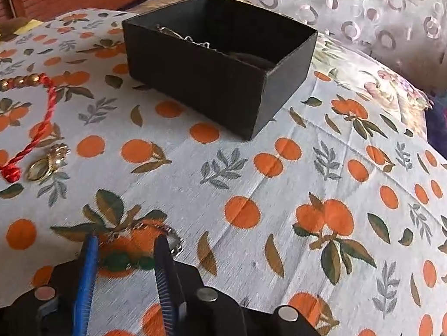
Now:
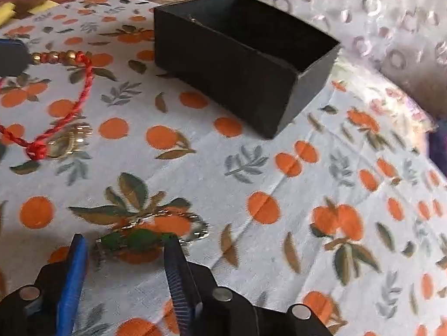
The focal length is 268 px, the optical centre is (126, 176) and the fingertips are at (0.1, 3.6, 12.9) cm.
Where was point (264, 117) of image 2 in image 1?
[238, 120]
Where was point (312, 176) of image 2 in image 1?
[295, 174]
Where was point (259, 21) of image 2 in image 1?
[232, 21]
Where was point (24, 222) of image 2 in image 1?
[10, 244]
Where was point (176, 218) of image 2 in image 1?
[152, 231]
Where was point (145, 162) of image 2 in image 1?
[120, 177]
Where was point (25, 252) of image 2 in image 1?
[12, 272]
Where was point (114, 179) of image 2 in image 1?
[91, 197]
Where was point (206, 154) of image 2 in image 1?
[181, 163]
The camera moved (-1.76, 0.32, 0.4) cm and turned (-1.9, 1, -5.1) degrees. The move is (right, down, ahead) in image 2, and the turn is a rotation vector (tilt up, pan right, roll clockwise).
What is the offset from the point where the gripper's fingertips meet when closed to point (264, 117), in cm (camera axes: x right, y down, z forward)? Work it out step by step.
Match in image 1: (238, 120)
Lens distortion: too large to triangulate
Depth by eye ≈ 16.2 cm
Right of the camera ≈ 9.4 cm
Down from the camera ≈ -4.0 cm
From the fingertips = (right, down, depth) - fingertips = (9.4, -4.0, 16.2) - (0.1, 3.6, 12.9) = (9.3, -7.6, 3.3) cm
Between the fingers? no
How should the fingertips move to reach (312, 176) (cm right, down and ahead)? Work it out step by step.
Match in image 1: (295, 174)
Lens distortion: too large to triangulate
Depth by eye ≈ 14.9 cm
Right of the camera ≈ 12.6 cm
Down from the camera ≈ 0.0 cm
From the fingertips = (right, down, depth) - fingertips = (12.6, 0.0, 14.9) - (0.1, 3.6, 12.9) = (12.5, -3.6, 2.0) cm
Between the fingers? no
